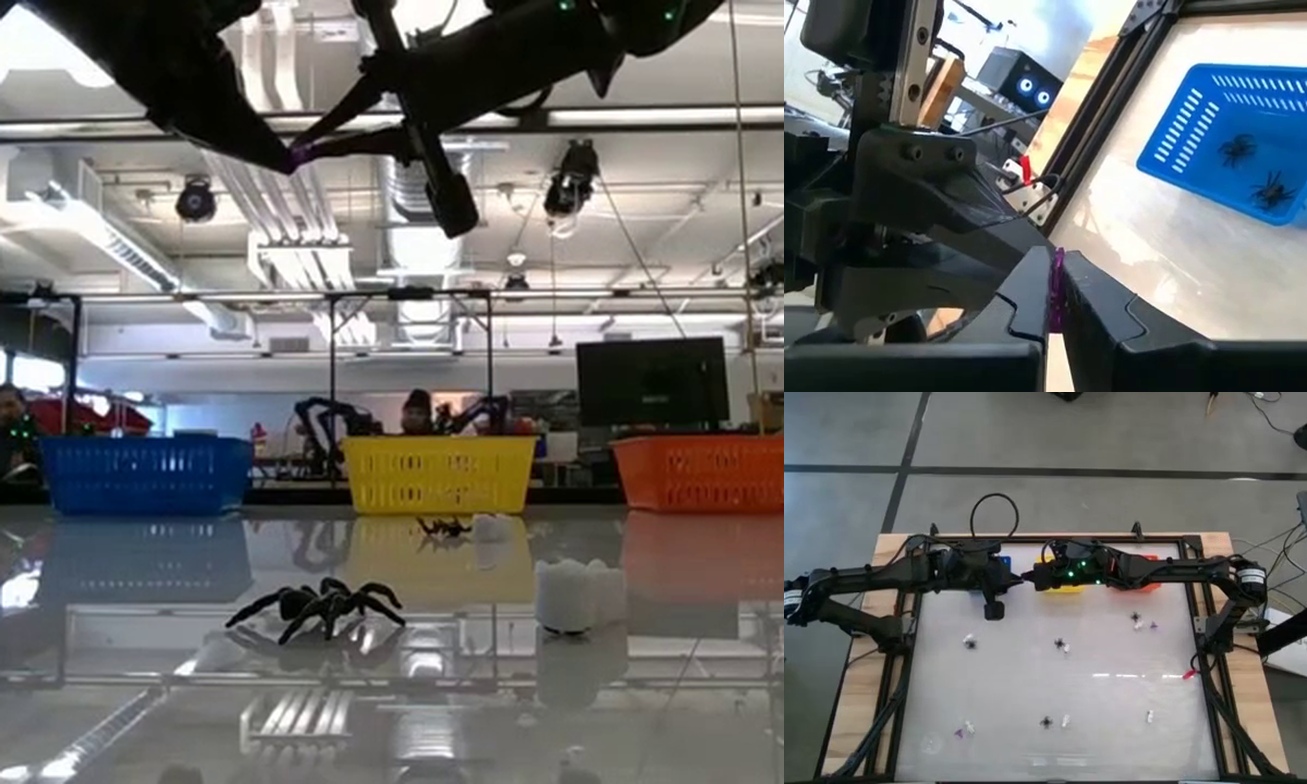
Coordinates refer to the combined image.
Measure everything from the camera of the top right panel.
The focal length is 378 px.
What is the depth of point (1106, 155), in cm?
50.1
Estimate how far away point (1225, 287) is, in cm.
31.4
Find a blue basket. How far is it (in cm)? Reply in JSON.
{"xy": [1260, 125], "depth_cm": 33.7}
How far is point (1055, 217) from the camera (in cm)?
52.9
